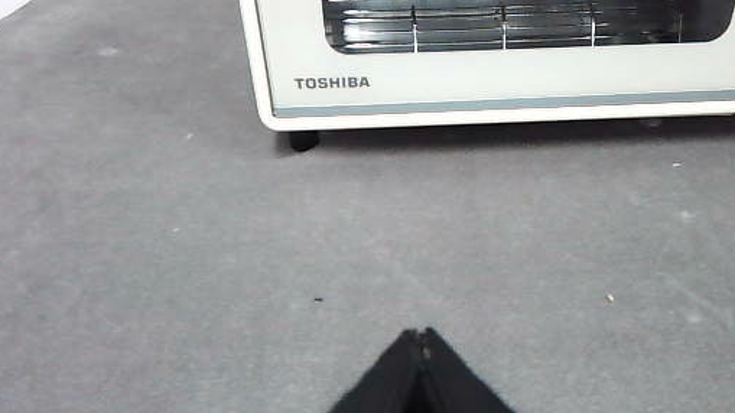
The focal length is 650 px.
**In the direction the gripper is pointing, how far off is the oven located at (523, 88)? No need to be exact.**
27 cm

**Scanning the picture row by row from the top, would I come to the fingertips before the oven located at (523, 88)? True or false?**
False

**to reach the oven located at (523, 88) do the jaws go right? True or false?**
True

